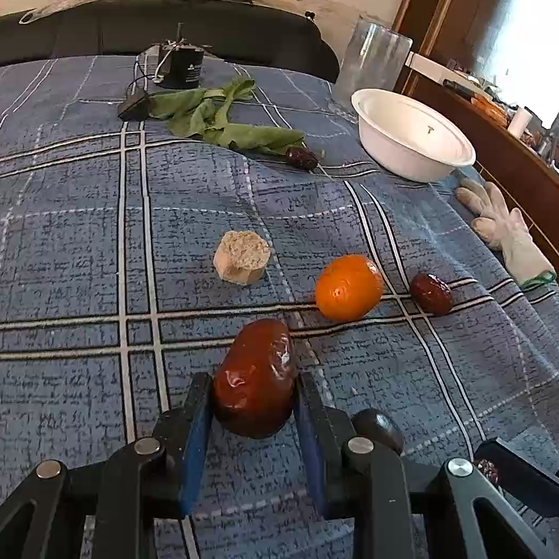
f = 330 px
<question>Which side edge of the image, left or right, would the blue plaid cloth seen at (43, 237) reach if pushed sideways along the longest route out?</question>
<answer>right</answer>
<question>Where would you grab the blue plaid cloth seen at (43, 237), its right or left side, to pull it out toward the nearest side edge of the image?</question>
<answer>left</answer>
